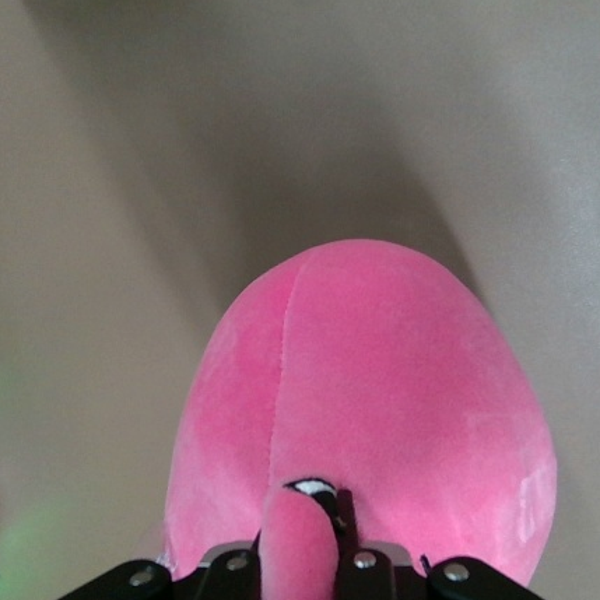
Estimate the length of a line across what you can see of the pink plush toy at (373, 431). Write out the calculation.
True size ≈ 14.5 cm
Edges: (167, 501), (525, 380)
Apparent size = √((525 − 167)² + (501 − 380)²) = 378 px
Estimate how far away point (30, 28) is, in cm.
37.8
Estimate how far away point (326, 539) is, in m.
0.124
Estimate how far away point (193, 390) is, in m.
0.212
